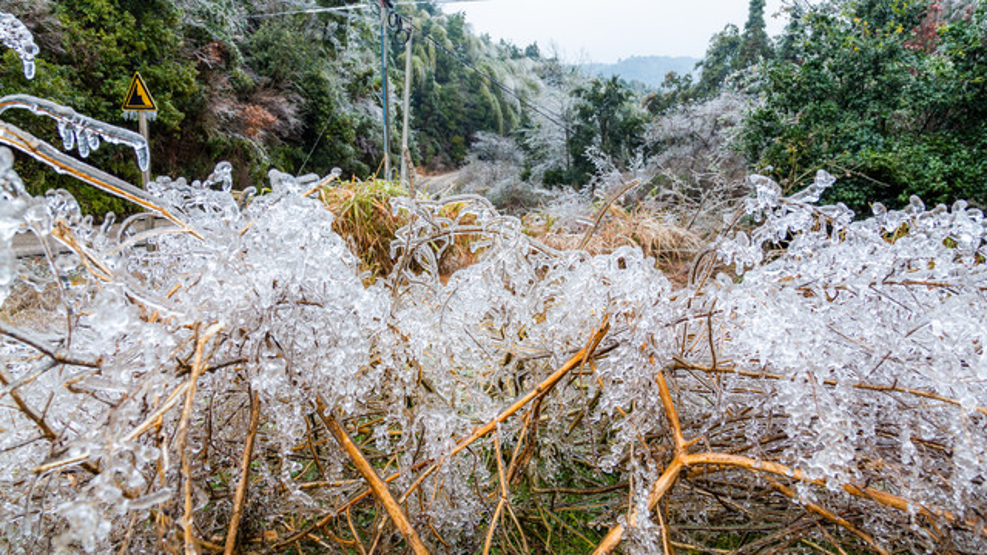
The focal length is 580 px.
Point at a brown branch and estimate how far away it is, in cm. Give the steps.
Pixel: (522, 401)
Opposite edges: (401, 497), (609, 327)
Apparent size = √((609 − 401)² + (497 − 327)²) = 269 px
Physical size ≈ 50.0 cm
Depth = focal length × physical size / apparent size = 580 × 50.0 / 269 = 107.8 cm
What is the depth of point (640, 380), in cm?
107.8
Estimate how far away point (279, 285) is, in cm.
106.2
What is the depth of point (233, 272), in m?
1.050
